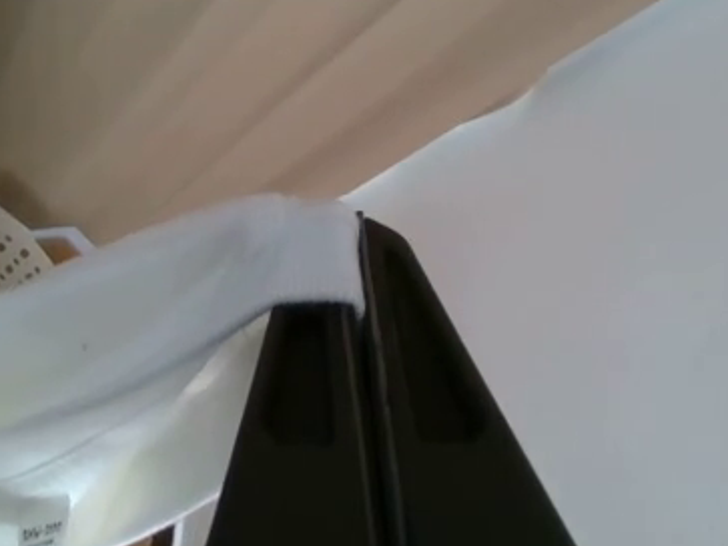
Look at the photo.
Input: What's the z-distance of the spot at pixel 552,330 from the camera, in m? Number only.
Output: 0.87
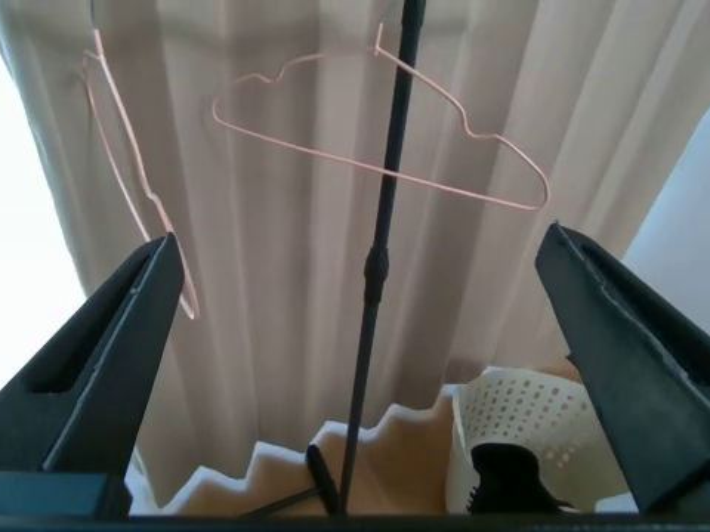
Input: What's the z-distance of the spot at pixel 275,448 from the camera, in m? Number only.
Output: 1.38
